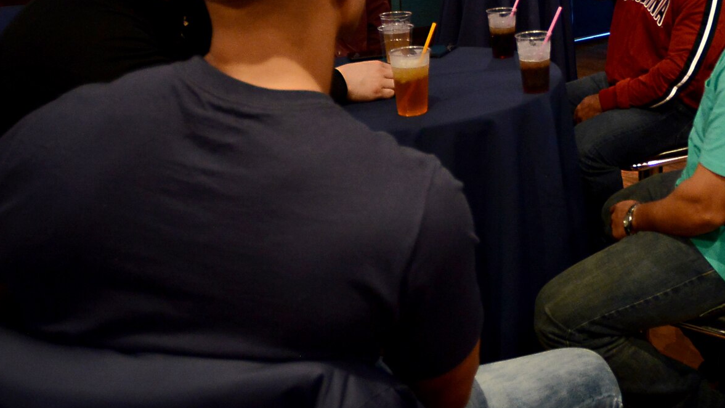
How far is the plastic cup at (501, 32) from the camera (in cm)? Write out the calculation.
Edges: (499, 6), (506, 58)
Physical size ≈ 14.2 cm
Size in the image = √((506 − 499)² + (58 − 6)²) = 52 px
Focal length ≈ 780 px
Depth = focal length × physical size / size in the image = 780 × 14.2 / 52 = 213.0 cm
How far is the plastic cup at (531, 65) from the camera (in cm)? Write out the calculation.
Edges: (531, 30), (539, 93)
Physical size ≈ 14.5 cm
Size in the image = √((539 − 531)² + (93 − 30)²) = 64 px
Depth = focal length × physical size / size in the image = 780 × 14.5 / 64 = 176.7 cm
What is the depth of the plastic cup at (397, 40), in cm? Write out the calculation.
Edges: (390, 21), (390, 62)
Physical size ≈ 9.9 cm
Size in the image = 62 − 21 = 41 px
Depth = focal length × physical size / size in the image = 780 × 9.9 / 41 = 188.3 cm
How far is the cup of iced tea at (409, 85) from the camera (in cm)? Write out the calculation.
Edges: (410, 46), (410, 116)
Physical size ≈ 14.3 cm
Size in the image = 116 − 46 = 70 px
Depth = focal length × physical size / size in the image = 780 × 14.3 / 70 = 159.3 cm
